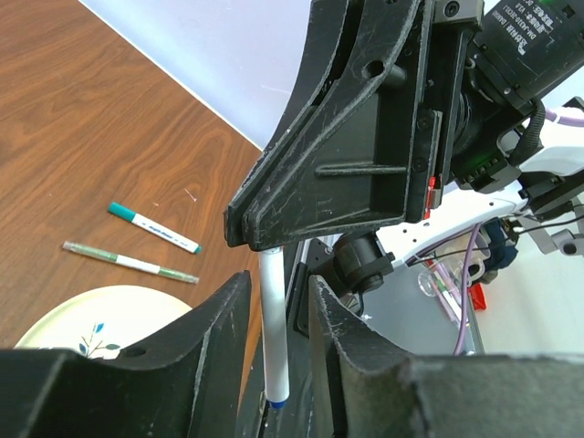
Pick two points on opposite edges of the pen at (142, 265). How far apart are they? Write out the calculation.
Real size ≈ 15.3 cm
Endpoints: (63, 244), (198, 280)
Size in the image = √((198 - 63)² + (280 - 244)²) = 140 px
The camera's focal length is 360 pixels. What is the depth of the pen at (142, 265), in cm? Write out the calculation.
Distance from the camera = focal length · real size / size in the image = 360 · 15.3 / 140 = 39.3 cm
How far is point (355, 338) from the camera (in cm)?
8.6
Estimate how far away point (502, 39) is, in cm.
18.2
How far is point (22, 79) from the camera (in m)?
0.442
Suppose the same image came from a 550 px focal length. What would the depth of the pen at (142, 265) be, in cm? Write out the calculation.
Distance from the camera = focal length · real size / size in the image = 550 · 15.3 / 140 = 60.1 cm
